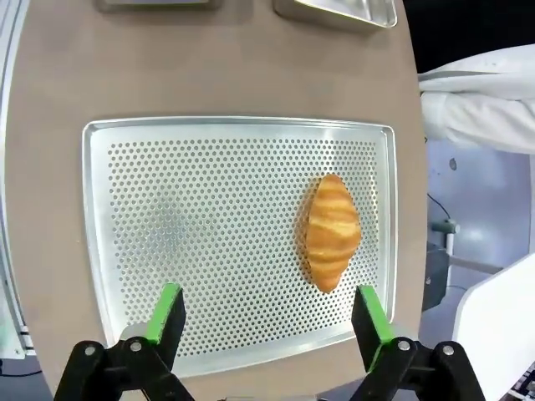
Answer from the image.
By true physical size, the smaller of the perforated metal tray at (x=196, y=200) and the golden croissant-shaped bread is the golden croissant-shaped bread.
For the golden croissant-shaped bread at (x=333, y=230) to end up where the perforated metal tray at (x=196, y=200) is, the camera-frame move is 0.155 m to the left, 0.033 m up and 0.008 m back.
